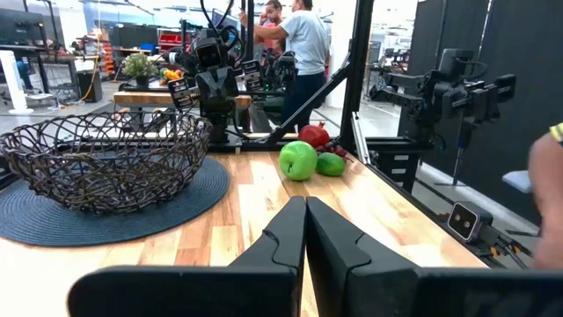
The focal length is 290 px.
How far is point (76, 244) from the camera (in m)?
0.366
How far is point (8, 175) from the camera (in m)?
0.514
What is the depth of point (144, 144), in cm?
71.5
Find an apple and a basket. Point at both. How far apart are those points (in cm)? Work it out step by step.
Apple: pixel (297, 154), depth ≈ 56.8 cm
Basket: pixel (108, 162), depth ≈ 36.8 cm
Difference in the image plane ≈ 25.7 cm
Depth difference = 56.8 - 36.8 = 20.0 cm
Total distance = sqrt(difference in the image plane^2 + depth difference^2) = sqrt(25.7^2 + 20.0^2) = 32.6 cm
